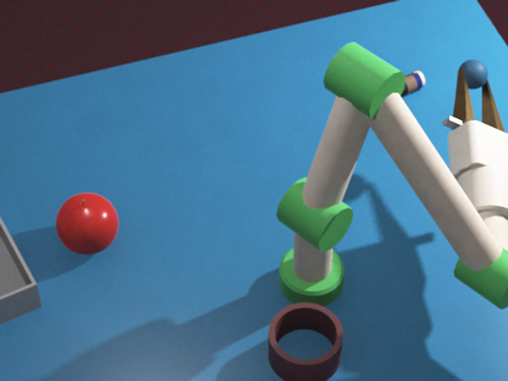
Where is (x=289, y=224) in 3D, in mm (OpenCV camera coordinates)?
(43, 41, 1604)

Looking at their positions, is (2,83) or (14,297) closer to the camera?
(14,297)

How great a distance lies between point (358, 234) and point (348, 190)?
0.254 ft

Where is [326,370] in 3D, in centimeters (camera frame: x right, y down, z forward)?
(8.8, 21.8, 160.7)

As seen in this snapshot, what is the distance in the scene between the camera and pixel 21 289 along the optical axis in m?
1.65

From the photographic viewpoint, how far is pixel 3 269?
173.1 centimetres

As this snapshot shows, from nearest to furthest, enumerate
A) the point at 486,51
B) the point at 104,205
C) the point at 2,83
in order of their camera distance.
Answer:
the point at 104,205, the point at 486,51, the point at 2,83

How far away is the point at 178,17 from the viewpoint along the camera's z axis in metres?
2.94

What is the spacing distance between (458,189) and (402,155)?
8.3cm

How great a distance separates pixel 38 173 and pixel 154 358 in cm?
35.2

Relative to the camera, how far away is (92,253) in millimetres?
1727

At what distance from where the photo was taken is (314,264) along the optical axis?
64.93 inches

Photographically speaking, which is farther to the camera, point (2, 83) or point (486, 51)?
point (2, 83)

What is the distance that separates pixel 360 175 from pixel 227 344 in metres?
0.33

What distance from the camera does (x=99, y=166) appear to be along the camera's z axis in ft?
6.08

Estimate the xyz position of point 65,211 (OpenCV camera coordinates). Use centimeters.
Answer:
(-24.4, 2.7, 170.9)

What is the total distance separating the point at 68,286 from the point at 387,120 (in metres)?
0.49

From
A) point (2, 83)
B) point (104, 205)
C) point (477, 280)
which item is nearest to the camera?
point (477, 280)

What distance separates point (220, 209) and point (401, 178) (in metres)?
0.26

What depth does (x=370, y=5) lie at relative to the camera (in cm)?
296.7

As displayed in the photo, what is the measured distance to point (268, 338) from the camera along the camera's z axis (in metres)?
1.61

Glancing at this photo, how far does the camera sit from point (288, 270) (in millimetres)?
1691

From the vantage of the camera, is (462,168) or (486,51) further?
(486,51)
